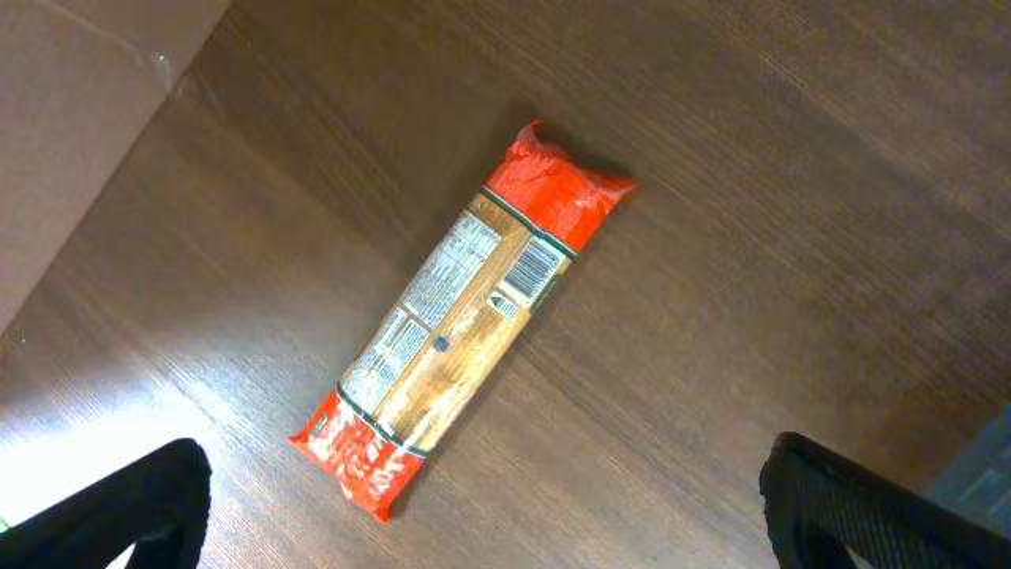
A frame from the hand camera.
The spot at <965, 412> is 0.000 metres above the table.
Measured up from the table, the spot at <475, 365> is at 0.024 metres.
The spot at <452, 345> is 0.030 metres above the table.
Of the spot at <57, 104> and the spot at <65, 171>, the spot at <57, 104> is higher.
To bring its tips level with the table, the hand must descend 0.285 metres.
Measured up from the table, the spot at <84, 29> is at 0.078 metres.
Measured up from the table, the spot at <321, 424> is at 0.027 metres.
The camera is 0.380 metres above the table.
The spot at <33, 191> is 0.045 metres above the table.
